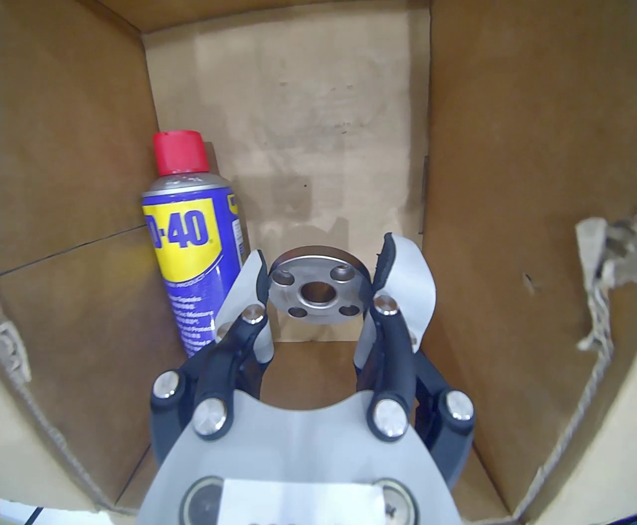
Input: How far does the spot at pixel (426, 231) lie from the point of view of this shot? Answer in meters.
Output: Roughly 0.202 meters from the viewpoint.
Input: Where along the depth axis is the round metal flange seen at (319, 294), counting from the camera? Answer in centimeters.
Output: It's 12.9 centimeters away.
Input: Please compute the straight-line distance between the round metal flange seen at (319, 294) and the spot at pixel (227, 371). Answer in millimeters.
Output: Roughly 67 millimeters.
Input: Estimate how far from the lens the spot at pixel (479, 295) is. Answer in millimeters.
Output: Maybe 133 millimeters.
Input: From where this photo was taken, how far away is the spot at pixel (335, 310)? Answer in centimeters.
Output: Depth: 12.8 centimeters.
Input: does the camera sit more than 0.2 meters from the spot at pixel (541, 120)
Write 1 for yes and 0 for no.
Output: 0
